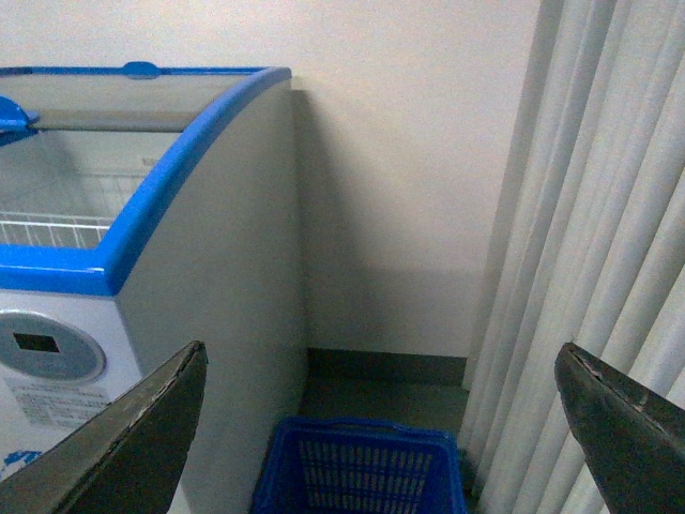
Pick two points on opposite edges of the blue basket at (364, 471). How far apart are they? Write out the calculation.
Physical size ≈ 32.0 cm
Opposite edges: (263, 465), (458, 465)
Size in the image = 458 − 263 = 195 px
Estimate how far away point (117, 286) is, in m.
0.30
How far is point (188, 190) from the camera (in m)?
0.40
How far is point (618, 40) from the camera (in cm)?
41.8
